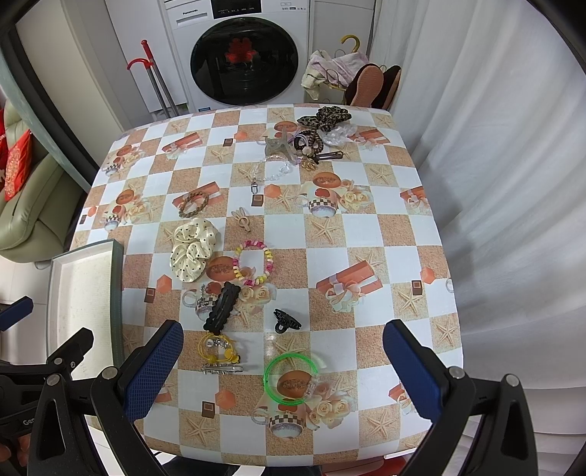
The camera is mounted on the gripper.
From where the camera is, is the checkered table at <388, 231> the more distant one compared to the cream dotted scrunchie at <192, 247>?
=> yes
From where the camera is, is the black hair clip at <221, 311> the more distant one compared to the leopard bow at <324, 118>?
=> no
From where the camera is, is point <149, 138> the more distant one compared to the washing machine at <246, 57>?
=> no
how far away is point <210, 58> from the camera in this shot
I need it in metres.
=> approx. 0.79 metres
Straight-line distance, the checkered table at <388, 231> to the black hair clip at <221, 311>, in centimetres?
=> approx. 30 centimetres
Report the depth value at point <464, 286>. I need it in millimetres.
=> approx. 487 millimetres
